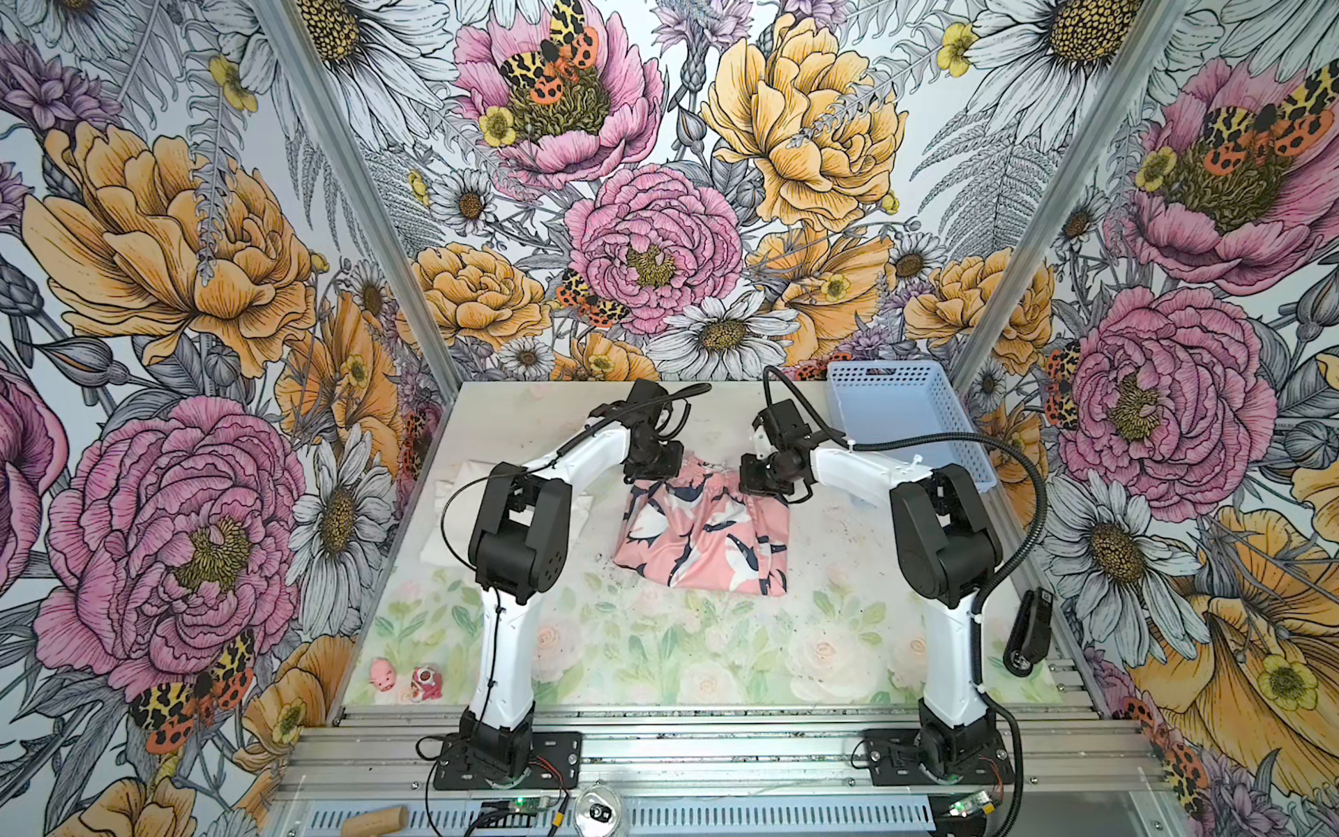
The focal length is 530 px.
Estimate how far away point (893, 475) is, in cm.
61.9
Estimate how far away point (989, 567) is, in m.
0.575
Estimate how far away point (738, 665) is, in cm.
84.2
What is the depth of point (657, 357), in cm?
122.2
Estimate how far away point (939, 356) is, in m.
1.227
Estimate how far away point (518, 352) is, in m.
1.208
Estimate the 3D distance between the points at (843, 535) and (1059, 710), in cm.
41.0
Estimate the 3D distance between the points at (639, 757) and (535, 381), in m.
0.832
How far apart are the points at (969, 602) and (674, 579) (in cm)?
46.9
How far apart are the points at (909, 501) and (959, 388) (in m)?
0.831
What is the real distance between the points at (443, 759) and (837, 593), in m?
0.658
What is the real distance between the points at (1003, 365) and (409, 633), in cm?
124.5
